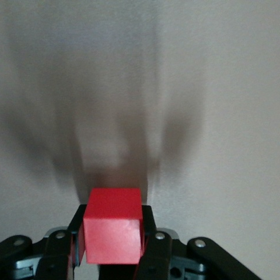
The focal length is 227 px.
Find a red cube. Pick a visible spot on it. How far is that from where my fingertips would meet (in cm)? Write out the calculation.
Where the fingertips would meet: pixel (115, 227), depth ≈ 16.4 cm
Red cube: pixel (113, 224), depth ≈ 13.4 cm
Forward = object depth - fingertip depth = 13.4 - 16.4 = -3.0 cm
Right of the fingertips ≈ 0.1 cm
Down from the fingertips ≈ -1.3 cm
Distance = √(forward² + right² + down²) = √((-3.0)² + 0.1² + (-1.3)²) = 3.3 cm
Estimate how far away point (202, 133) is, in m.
0.147
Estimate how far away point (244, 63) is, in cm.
13.2
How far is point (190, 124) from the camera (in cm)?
14.5
